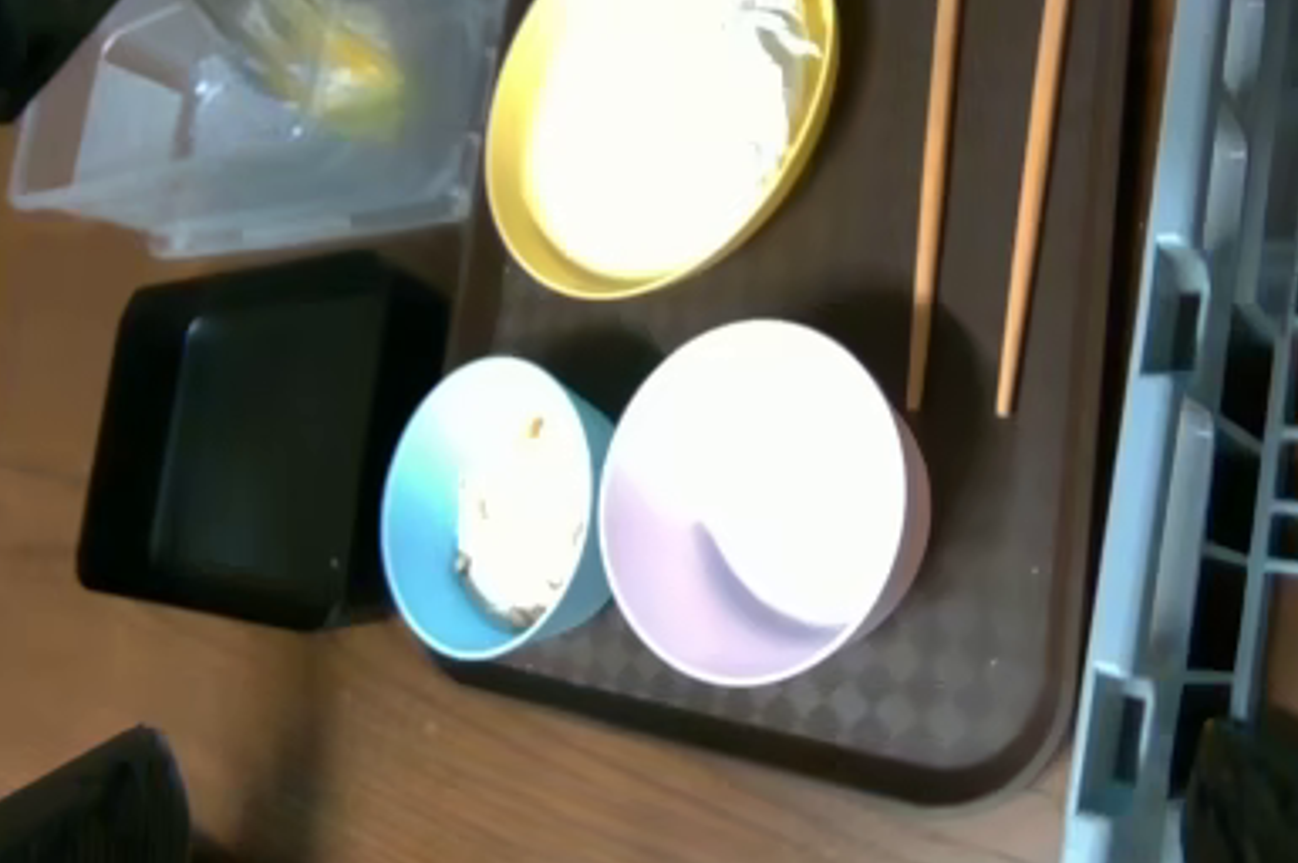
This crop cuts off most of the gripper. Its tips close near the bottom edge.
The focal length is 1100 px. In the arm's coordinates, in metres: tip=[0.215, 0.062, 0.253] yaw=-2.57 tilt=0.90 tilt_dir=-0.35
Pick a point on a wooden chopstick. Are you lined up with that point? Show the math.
Wooden chopstick: at (1053, 58)
Spot straight below the gripper: (1254, 739)
Gap right in the picture ~ -0.035 m
Gap up in the picture ~ 0.217 m
Picture right, in the arm's axes = (cos(yaw), sin(yaw)) = (cos(-2.57), sin(-2.57)) = (-0.841, -0.541)
Picture up, in the arm's axes = (-sin(yaw), cos(yaw)) = (0.541, -0.841)
Move = gap right * picture right + gap up * picture up = -0.035 * (-0.841, -0.541) + 0.217 * (0.541, -0.841) = (0.147, -0.164) m
Target = tip + move = (0.215, 0.062) + (0.147, -0.164) = (0.362, -0.102) m
Length of the move = sqrt(0.147**2 + (-0.164)**2) = 0.220 m
Lined up (within 0.02 m)? 0.220 >= 0.02, so no
